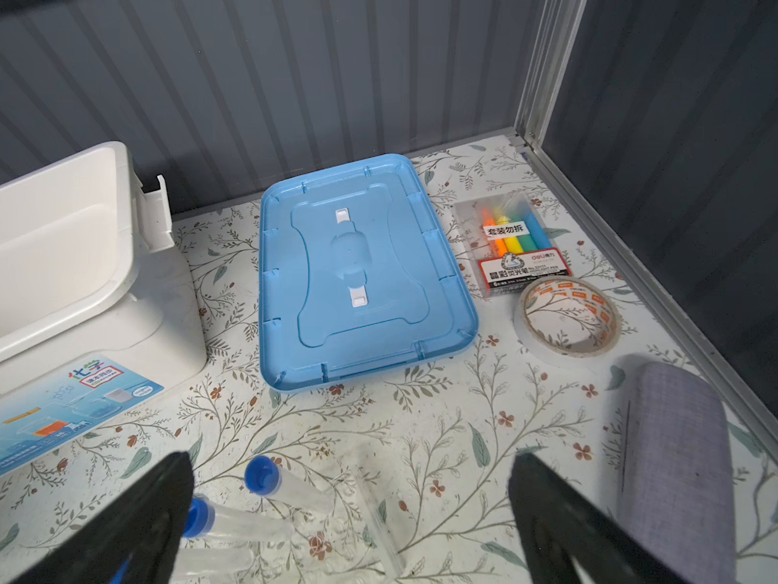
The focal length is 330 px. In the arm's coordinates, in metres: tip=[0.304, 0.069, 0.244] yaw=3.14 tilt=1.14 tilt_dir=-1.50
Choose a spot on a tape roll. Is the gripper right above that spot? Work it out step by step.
Tape roll: at (568, 319)
Going straight down, the gripper lands at: (393, 528)
Gap right in the picture ≈ 0.202 m
Gap up in the picture ≈ 0.167 m
Picture right, in the arm's axes = (cos(yaw), sin(yaw)) = (cos(3.14), sin(3.14)) = (-1.000, 0.002)
Picture up, in the arm's axes = (-sin(yaw), cos(yaw)) = (-0.002, -1.000)
Move = gap right × picture right + gap up × picture up = 0.202 × (-1.000, 0.002) + 0.167 × (-0.002, -1.000) = (-0.202, -0.167) m
Target = tip + move = (0.304, 0.069) + (-0.202, -0.167) = (0.102, -0.098) m
Distance to move = √((-0.202)² + (-0.167)²) = 0.262 m
Lined up (within 0.02 m)? 0.262 ≥ 0.02, so no
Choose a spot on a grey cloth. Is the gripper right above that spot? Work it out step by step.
Grey cloth: at (675, 503)
Going straight down, the gripper lands at: (393, 528)
Gap right in the picture ≈ 0.197 m
Gap up in the picture ≈ 0.007 m
Picture right, in the arm's axes = (cos(yaw), sin(yaw)) = (cos(3.14), sin(3.14)) = (-1.000, 0.002)
Picture up, in the arm's axes = (-sin(yaw), cos(yaw)) = (-0.002, -1.000)
Move = gap right × picture right + gap up × picture up = 0.197 × (-1.000, 0.002) + 0.007 × (-0.002, -1.000) = (-0.197, -0.007) m
Target = tip + move = (0.304, 0.069) + (-0.197, -0.007) = (0.107, 0.062) m
Distance to move = √((-0.197)² + (-0.007)²) = 0.197 m
Lined up (within 0.02 m)? 0.197 ≥ 0.02, so no
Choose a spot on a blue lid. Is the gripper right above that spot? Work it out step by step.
Blue lid: at (363, 295)
Going straight down, the gripper lands at: (393, 528)
Gap right in the picture ≈ -0.016 m
Gap up in the picture ≈ 0.220 m
Picture right, in the arm's axes = (cos(yaw), sin(yaw)) = (cos(3.14), sin(3.14)) = (-1.000, 0.002)
Picture up, in the arm's axes = (-sin(yaw), cos(yaw)) = (-0.002, -1.000)
Move = gap right × picture right + gap up × picture up = -0.016 × (-1.000, 0.002) + 0.220 × (-0.002, -1.000) = (0.016, -0.220) m
Target = tip + move = (0.304, 0.069) + (0.016, -0.220) = (0.320, -0.151) m
Distance to move = √(0.016² + (-0.220)²) = 0.221 m
Lined up (within 0.02 m)? 0.221 ≥ 0.02, so no
